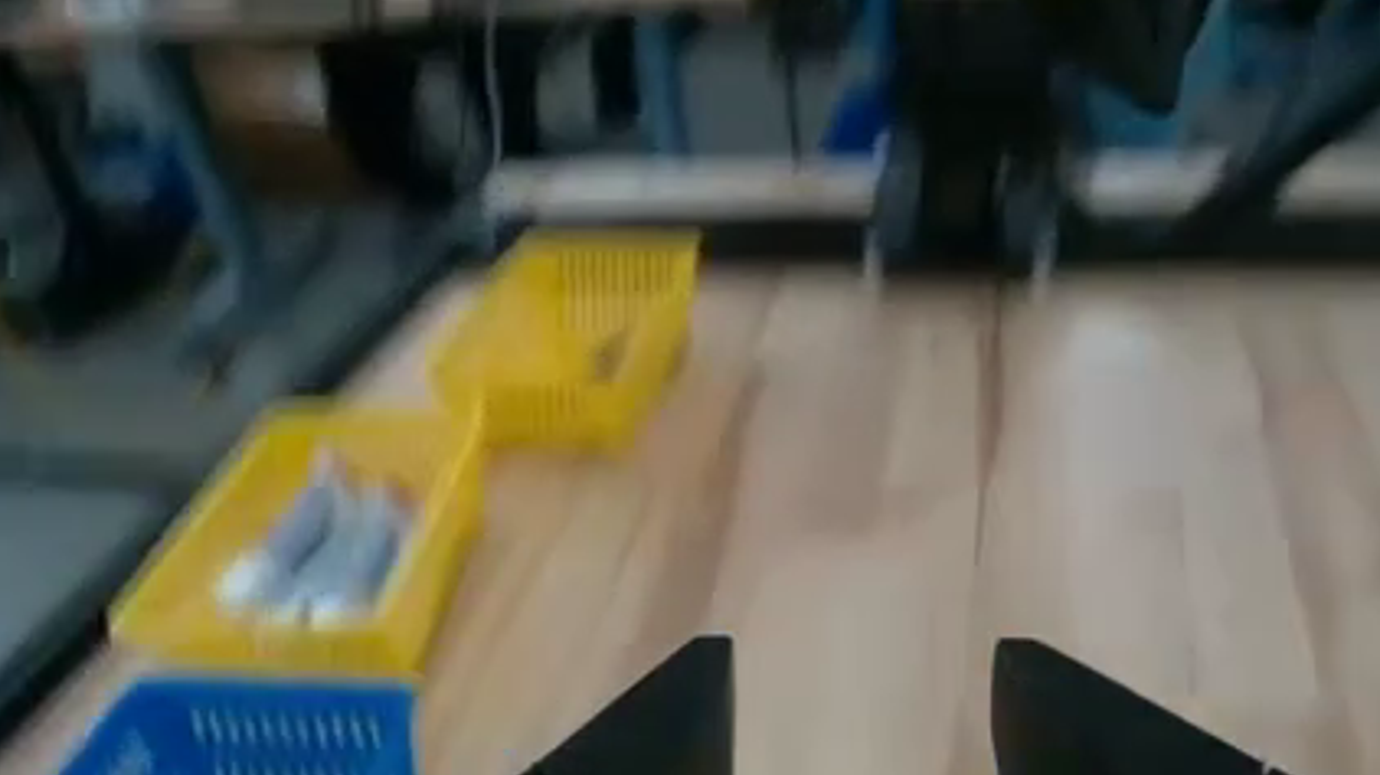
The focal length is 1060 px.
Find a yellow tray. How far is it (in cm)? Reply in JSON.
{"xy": [420, 449], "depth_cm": 51.7}
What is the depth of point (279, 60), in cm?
319.6
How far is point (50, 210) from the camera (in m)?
2.70
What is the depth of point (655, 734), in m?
0.08
